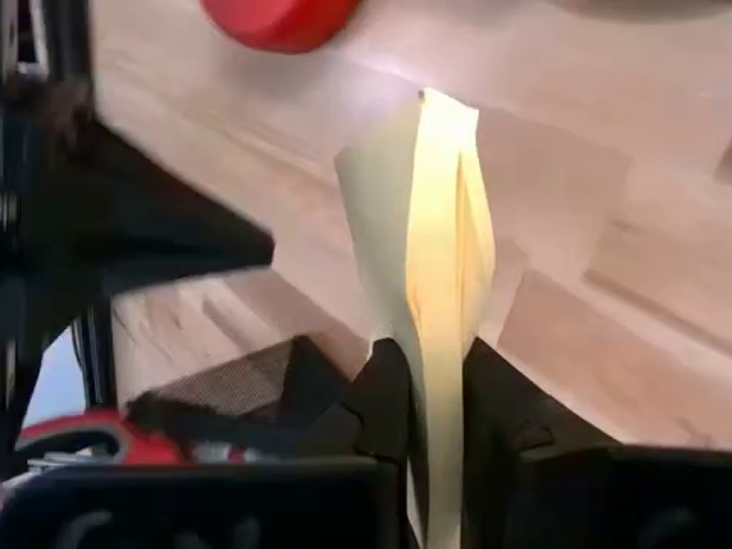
Pick the farther one: the point at <232, 499> or the point at <386, 348>.
point at <386, 348>
Find the distance between the point at <386, 348> and the point at <206, 328>. Use m. Round it. Number only.
0.34
Would the point at <673, 73> be more than 0.2 meters from the camera in this shot? Answer yes or no.
No
